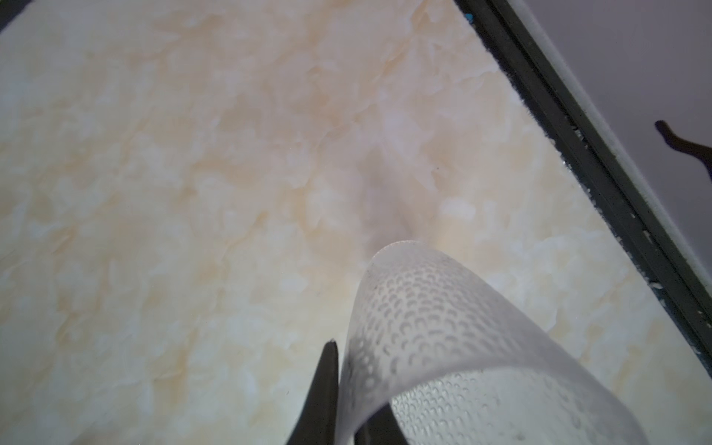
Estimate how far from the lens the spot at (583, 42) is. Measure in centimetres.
It's roughly 19.2 cm from the lens.
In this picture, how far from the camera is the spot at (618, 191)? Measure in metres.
Its depth is about 0.203 m.
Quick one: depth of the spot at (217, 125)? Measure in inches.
About 7.2 in.
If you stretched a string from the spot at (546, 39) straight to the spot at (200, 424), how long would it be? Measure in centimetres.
I get 40.9 cm.
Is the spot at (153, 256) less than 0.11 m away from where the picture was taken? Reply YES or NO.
NO
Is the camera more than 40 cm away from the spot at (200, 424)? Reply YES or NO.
NO
